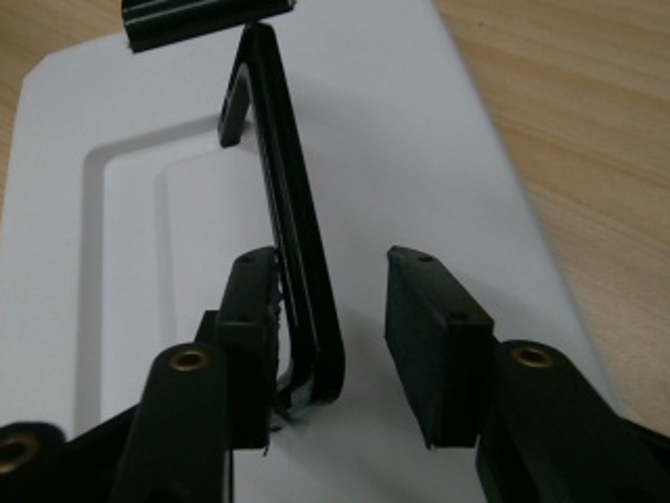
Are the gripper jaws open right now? Yes, there's a clear gap between the two jaws.
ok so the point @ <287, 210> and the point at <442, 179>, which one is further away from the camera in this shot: the point at <442, 179>
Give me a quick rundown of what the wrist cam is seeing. Two black gripper fingers are open at the bottom of the frame, on either side of the near end of a slim, glossy black bracket-shaped piece. Behind it is a large white panel with rounded recessed lines, on a wood-look surface. Part of another black object is cut off at the top edge.
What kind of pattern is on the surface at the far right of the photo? It has a light brown wood grain with streaks running along it.
